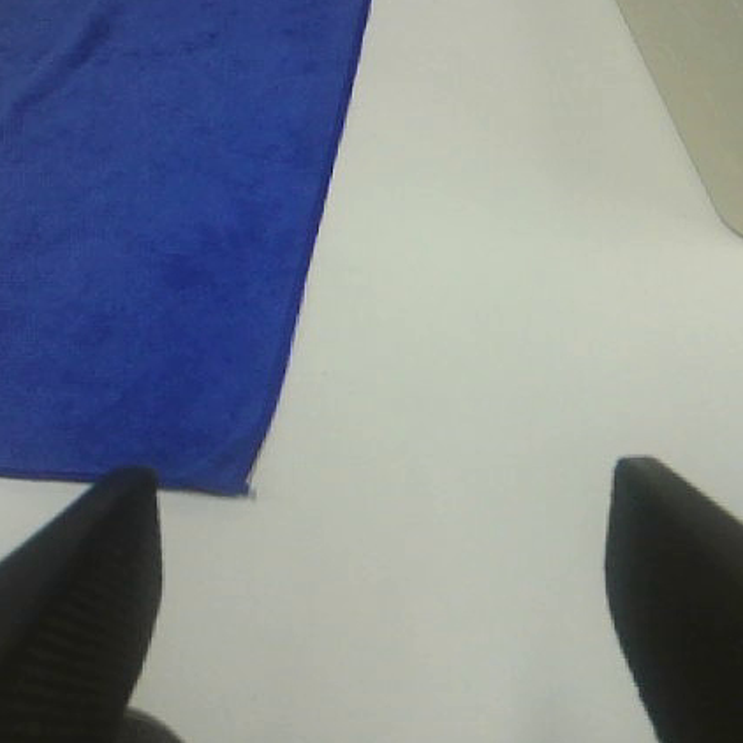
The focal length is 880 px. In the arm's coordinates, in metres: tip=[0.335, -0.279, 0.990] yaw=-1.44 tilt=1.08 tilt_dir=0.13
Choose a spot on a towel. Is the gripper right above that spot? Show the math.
Towel: pixel (95, 205)
Going straight down, the gripper lands: below the image
Gap right in the image ≈ -0.143 m
Gap up in the image ≈ 0.302 m
Image right, in the arm's axes = (cos(yaw), sin(yaw)) = (cos(-1.44), sin(-1.44)) = (0.130, -0.991)
Image up, in the arm's axes = (-sin(yaw), cos(yaw)) = (0.991, 0.130)
Move = gap right · image right + gap up · image up = -0.143 · (0.130, -0.991) + 0.302 · (0.991, 0.130) = (0.281, 0.181) m
Target = tip + move = (0.335, -0.279) + (0.281, 0.181) = (0.616, -0.098) m
Distance to move = √(0.281² + 0.181²) = 0.334 m
Lined up (within 0.02 m)? 0.334 ≥ 0.02, so no
